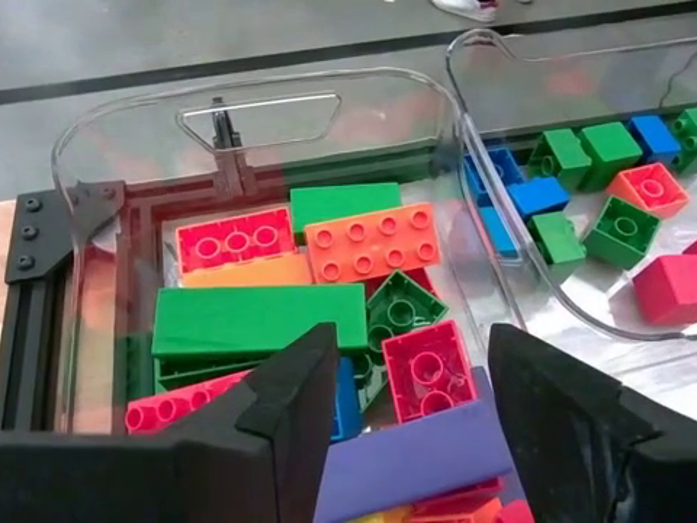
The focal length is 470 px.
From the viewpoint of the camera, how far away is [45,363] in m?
0.240

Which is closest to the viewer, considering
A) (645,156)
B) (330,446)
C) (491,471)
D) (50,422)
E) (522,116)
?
(491,471)

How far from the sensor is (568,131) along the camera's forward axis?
299 mm

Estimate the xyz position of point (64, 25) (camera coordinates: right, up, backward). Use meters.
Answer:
(-1.081, 0.899, -1.802)

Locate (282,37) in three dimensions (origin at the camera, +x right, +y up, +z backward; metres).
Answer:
(-0.248, 0.842, -1.771)

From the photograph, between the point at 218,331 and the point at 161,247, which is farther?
the point at 161,247

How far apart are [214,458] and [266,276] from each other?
0.665 feet

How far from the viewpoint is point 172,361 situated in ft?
0.667

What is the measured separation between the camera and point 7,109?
155.6 centimetres

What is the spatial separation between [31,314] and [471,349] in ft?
0.782

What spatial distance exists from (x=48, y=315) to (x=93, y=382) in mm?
44

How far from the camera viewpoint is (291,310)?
0.200 meters

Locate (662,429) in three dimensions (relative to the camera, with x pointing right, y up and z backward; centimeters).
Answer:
(4.1, -2.2, -5.9)

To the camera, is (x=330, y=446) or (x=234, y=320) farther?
(x=234, y=320)

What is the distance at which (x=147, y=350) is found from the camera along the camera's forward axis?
0.799 ft

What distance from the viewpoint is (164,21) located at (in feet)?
5.970

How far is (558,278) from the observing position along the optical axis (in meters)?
0.267

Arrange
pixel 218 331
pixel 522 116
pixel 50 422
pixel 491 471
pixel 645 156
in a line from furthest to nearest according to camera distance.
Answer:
1. pixel 522 116
2. pixel 645 156
3. pixel 50 422
4. pixel 218 331
5. pixel 491 471

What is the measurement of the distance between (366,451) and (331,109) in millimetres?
164

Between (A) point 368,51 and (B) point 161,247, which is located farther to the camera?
(A) point 368,51

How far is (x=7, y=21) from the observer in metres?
1.806

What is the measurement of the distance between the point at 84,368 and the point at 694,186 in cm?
40.5

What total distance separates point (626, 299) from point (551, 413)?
0.242 meters
